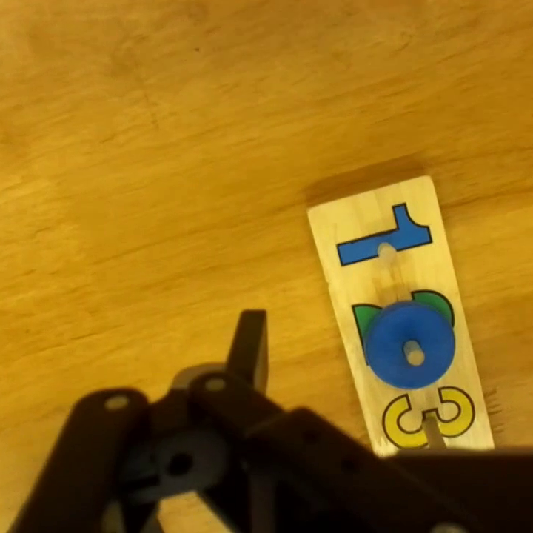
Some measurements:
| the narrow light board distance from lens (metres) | 0.226 |
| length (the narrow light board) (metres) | 0.109 |
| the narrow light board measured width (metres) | 0.053 |
